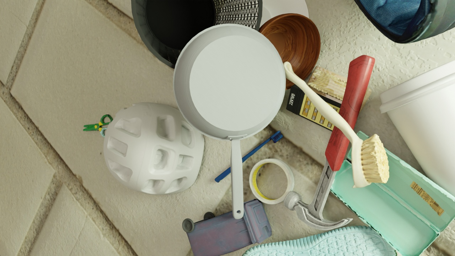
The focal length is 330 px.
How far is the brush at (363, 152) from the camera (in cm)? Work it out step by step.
Opposite edges: (287, 61), (365, 186)
Physical span across the line of sight ≈ 24.4 cm
Apparent span = √((365 − 287)² + (186 − 61)²) = 147 px
Distance = focal length × physical span ÷ apparent span = 330 × 24.4 ÷ 147 = 54.8 cm
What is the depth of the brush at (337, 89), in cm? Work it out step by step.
Opposite edges: (310, 76), (367, 100)
Physical span across the line of sight ≈ 11.6 cm
Apparent span = √((367 − 310)² + (100 − 76)²) = 62 px
Distance = focal length × physical span ÷ apparent span = 330 × 11.6 ÷ 62 = 61.7 cm
